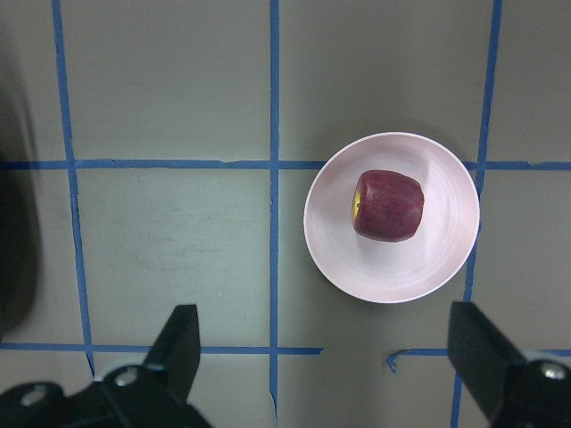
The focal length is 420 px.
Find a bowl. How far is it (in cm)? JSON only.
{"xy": [373, 271], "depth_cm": 50.7}
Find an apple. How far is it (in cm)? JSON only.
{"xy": [387, 198], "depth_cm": 41.7}
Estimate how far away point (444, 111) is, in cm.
47.5
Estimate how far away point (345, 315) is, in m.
0.526
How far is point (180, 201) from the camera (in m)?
0.500
